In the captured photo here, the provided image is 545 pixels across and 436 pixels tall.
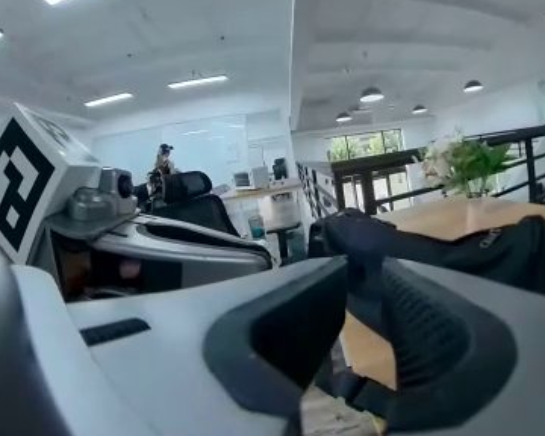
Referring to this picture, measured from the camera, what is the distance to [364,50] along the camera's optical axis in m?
3.747

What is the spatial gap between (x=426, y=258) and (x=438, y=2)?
4725mm

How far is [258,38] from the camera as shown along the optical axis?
3.798 m

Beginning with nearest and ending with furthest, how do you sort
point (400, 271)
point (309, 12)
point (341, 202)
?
point (400, 271)
point (341, 202)
point (309, 12)

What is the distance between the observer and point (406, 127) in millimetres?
5264

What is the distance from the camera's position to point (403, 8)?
2.430 metres

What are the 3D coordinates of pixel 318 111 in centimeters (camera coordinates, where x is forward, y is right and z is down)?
(562.2, 111.8, -282.9)

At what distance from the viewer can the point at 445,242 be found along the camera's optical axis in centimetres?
23.5

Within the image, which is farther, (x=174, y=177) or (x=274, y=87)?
(x=274, y=87)

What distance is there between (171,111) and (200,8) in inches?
107.26

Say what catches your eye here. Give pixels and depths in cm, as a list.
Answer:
- bag (479, 249): 18.2 cm

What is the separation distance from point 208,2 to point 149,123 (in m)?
3.325

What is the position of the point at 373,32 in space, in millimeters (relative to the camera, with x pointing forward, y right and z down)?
(3292, 1799, -3722)

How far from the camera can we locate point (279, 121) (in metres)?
5.220

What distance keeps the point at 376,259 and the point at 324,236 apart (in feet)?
0.486

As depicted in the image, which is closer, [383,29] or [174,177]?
[174,177]

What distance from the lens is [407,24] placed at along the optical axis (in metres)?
2.864

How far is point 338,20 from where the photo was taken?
3052mm
